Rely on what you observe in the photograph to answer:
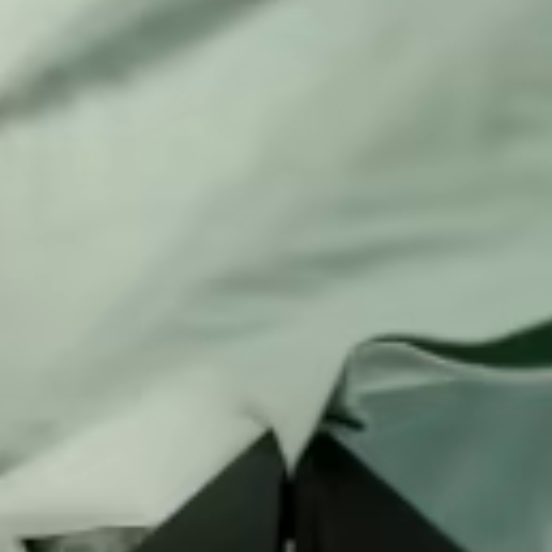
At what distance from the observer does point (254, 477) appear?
0.17 metres

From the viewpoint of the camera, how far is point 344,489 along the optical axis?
159mm

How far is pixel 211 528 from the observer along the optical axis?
14.2 cm

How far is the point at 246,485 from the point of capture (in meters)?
0.16

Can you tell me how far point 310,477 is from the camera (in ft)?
0.55
